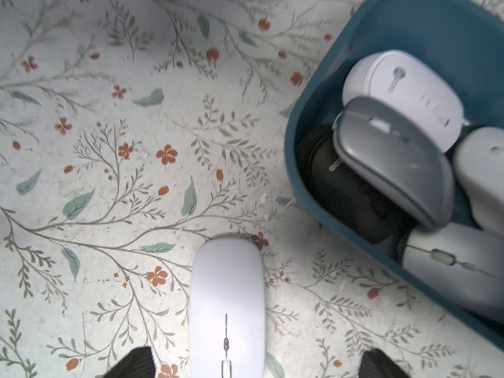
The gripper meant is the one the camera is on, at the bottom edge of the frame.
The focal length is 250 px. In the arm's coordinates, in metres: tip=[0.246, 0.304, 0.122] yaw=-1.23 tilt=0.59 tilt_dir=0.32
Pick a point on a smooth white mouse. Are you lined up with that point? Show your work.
Smooth white mouse: at (226, 315)
Going straight down, the gripper lands at: (259, 308)
Gap right in the picture: about -0.024 m
Gap up in the picture: about -0.004 m
Picture right, in the arm's axes = (cos(yaw), sin(yaw)) = (cos(-1.23), sin(-1.23)) = (0.334, -0.942)
Picture up, in the arm's axes = (-sin(yaw), cos(yaw)) = (0.942, 0.334)
Move = gap right * picture right + gap up * picture up = -0.024 * (0.334, -0.942) + (-0.004) * (0.942, 0.334) = (-0.012, 0.021) m
New position = tip + move = (0.246, 0.304) + (-0.012, 0.021) = (0.234, 0.325) m
Length of the move = sqrt((-0.012)^2 + 0.021^2) = 0.024 m
Lined up (within 0.02 m)? 0.024 >= 0.02, so no
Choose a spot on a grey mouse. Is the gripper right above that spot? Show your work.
Grey mouse: at (482, 273)
Going straight down, the gripper lands at: (259, 308)
Gap right in the picture: about 0.162 m
Gap up in the picture: about 0.025 m
Picture right, in the arm's axes = (cos(yaw), sin(yaw)) = (cos(-1.23), sin(-1.23)) = (0.334, -0.942)
Picture up, in the arm's axes = (-sin(yaw), cos(yaw)) = (0.942, 0.334)
Move = gap right * picture right + gap up * picture up = 0.162 * (0.334, -0.942) + 0.025 * (0.942, 0.334) = (0.078, -0.144) m
New position = tip + move = (0.246, 0.304) + (0.078, -0.144) = (0.324, 0.160) m
Length of the move = sqrt(0.078^2 + (-0.144)^2) = 0.164 m
Lined up (within 0.02 m)? 0.164 >= 0.02, so no
